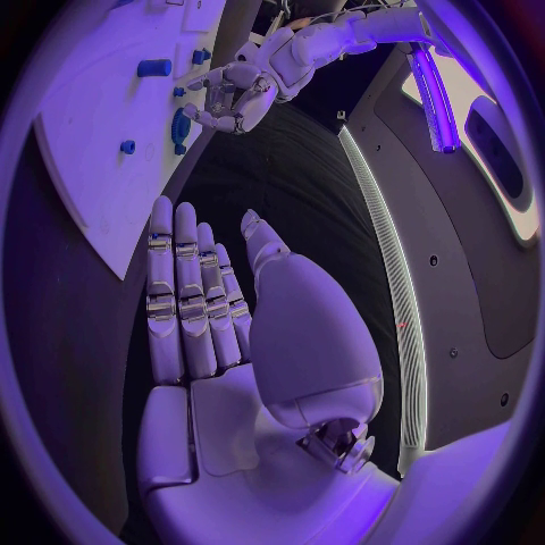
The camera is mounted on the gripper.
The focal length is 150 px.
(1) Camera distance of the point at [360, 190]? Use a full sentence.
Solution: From the lens, the point at [360, 190] is about 202.8 cm away.
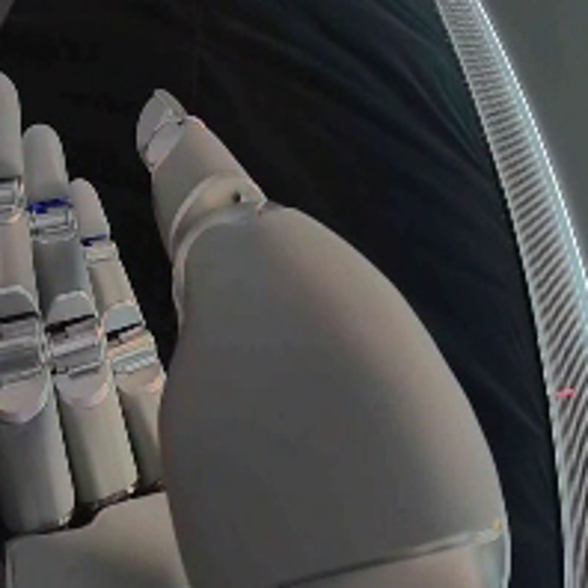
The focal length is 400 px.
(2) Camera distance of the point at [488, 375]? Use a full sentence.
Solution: From the lens, the point at [488, 375] is about 135.1 cm away.
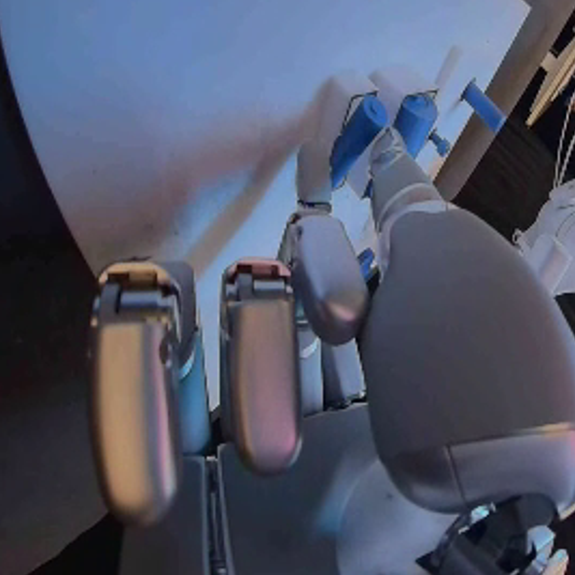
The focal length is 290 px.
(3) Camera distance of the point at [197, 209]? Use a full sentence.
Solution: From the lens, the point at [197, 209] is about 12.0 cm away.
